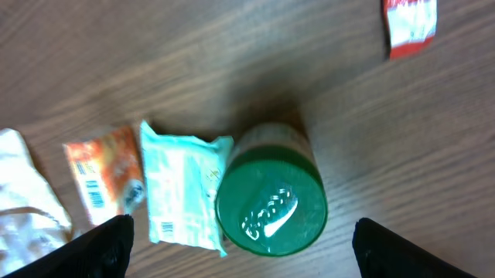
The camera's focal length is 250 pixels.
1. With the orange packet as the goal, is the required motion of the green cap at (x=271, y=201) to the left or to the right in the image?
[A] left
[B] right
A
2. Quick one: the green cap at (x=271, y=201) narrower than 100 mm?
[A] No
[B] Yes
B
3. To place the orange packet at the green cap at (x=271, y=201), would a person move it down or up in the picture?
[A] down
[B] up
A
